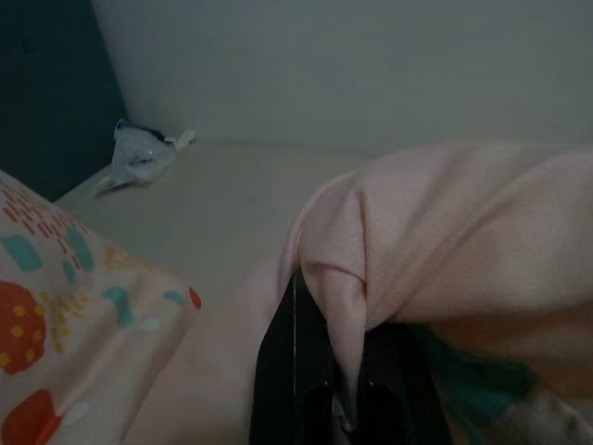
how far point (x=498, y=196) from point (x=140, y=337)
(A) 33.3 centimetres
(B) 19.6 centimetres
(B) 19.6 centimetres
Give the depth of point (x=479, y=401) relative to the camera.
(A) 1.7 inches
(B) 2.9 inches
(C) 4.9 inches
(B) 2.9 inches
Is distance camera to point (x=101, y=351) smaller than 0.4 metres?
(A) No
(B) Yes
(B) Yes
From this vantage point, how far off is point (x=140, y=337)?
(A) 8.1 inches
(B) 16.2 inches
(A) 8.1 inches
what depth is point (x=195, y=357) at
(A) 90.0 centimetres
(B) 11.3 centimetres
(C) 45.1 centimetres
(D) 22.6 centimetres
(B) 11.3 centimetres
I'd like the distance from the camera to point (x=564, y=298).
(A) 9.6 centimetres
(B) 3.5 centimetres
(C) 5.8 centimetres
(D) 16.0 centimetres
(C) 5.8 centimetres
